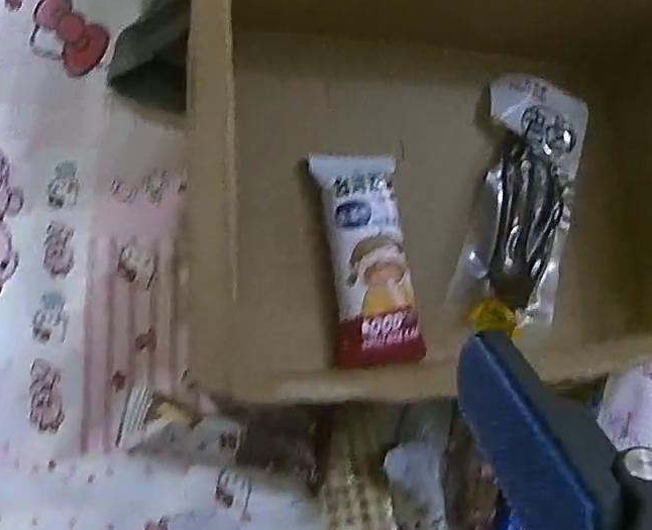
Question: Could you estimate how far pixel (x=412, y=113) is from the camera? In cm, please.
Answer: 32.3 centimetres

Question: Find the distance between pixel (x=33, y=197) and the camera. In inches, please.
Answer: 10.6 inches

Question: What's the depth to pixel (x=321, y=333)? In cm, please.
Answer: 28.5 centimetres

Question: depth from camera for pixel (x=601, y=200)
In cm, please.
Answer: 35.6 centimetres

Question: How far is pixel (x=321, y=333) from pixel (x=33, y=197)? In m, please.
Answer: 0.149 metres

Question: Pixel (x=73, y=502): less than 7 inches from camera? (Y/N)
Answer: N

